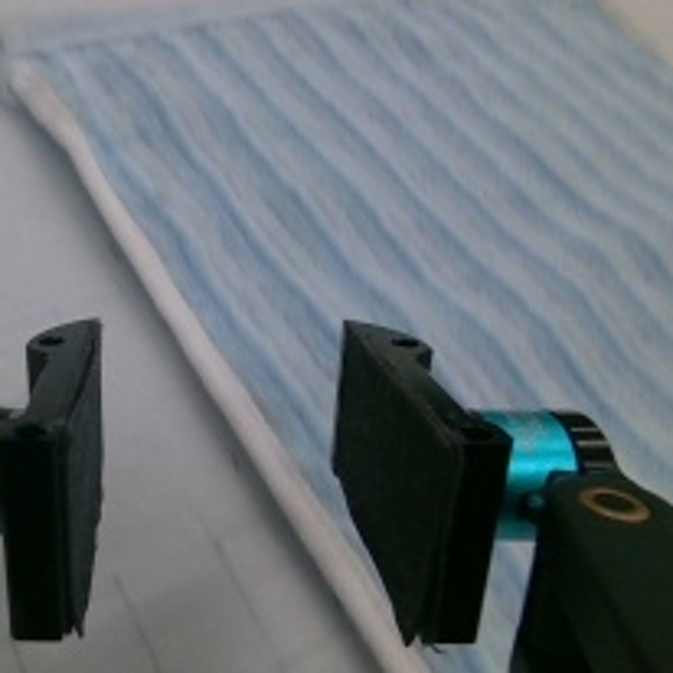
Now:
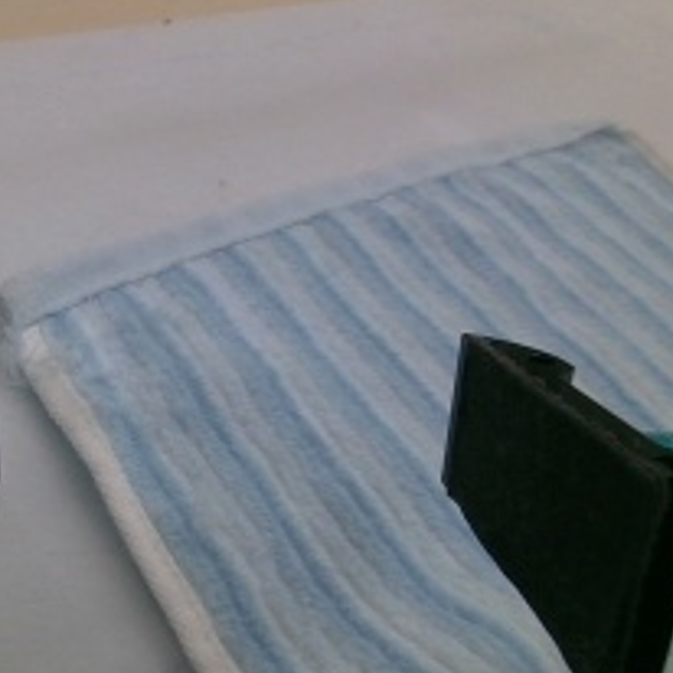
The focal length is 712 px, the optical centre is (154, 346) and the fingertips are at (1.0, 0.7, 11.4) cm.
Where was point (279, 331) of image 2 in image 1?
[238, 90]
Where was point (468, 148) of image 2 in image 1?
out of view
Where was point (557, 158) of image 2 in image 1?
out of view
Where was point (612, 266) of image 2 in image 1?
[551, 79]
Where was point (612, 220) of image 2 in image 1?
[556, 46]
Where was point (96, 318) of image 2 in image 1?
[78, 61]
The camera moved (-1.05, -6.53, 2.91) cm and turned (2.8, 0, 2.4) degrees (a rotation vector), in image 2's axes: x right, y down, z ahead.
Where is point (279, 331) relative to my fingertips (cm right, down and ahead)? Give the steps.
In image 1: (238, 90)
Lens distortion: small
Without the rotation = (238, 90) rotated by (-2.8, 0, -2.4) degrees = (227, 125)
Parallax in y = 125 - 331 = -206 px
Pixels from centre = 125 - 346 = -221 px
Depth = (focal length * move down - pixels from centre * move ahead) / parallax = (712 * (-6.53) - (-221) * 2.91) / (-206) = (-4649.36 - (-643.11)) / (-206) = -4006.25 / (-206) = 19.4 cm
Right of the camera = (x - centre x) * depth / focal length = (279 - 154) * 19.4 / 712 = 3.4 cm
Down from the camera = (y - centre y) * depth / focal length = (331 - 346) * 19.4 / 712 = -0.4 cm
From the fingertips = (right, down, depth) - fingertips = (3.4, -0.4, 19.4) - (1.0, 0.7, 11.4) = (2.4, -1.1, 8.0) cm
Between the fingers? no
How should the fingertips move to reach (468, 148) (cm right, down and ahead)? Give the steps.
In image 1: out of view, so can't triangulate
Depth ≈ 26.3 cm
Right of the camera = (x - centre x) * depth / focal length = (468 - 154) * 26.3 / 712 = 11.6 cm
Down from the camera = (y - centre y) * depth / focal length = (148 - 346) * 26.3 / 712 = -7.3 cm
From the fingertips = (right, down, depth) - fingertips = (11.6, -7.3, 26.3) - (1.0, 0.7, 11.4) = (10.6, -8.0, 14.9) cm
Between the fingers? no
